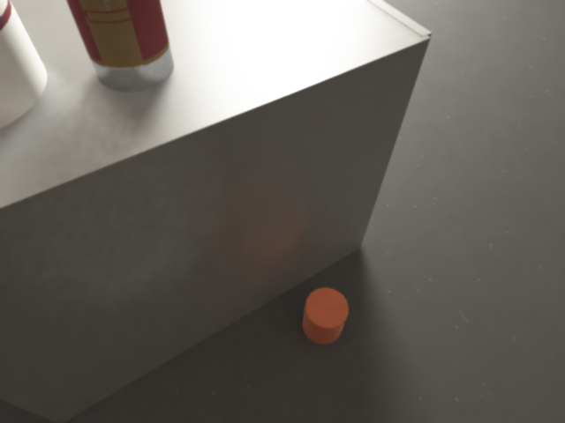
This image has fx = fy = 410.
Tell me: the spot at pixel [286, 239] or the spot at pixel [387, 72], which is nearer the camera?
Answer:
spot at pixel [387, 72]
Which one is more distant from the lens: the spot at pixel [359, 103] or the spot at pixel [259, 304]?
Answer:
spot at pixel [259, 304]
What's the distance from my viewpoint to the cylinder at [325, 315]? [inches]
Answer:
15.4
closest to cam between the spot at pixel [554, 157] and the spot at pixel [340, 230]?
Answer:
spot at pixel [340, 230]
